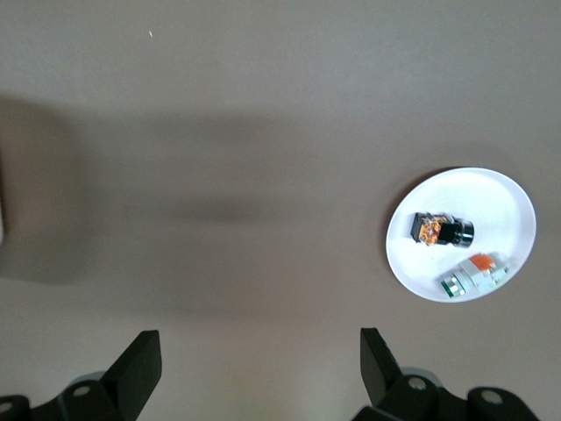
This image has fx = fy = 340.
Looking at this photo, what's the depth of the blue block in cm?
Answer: I can't find the blue block in this picture.
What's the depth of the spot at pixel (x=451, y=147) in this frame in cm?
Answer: 41.0 cm.
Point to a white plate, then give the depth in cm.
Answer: (x=499, y=193), 41.7 cm
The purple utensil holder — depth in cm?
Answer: I don't see a purple utensil holder.
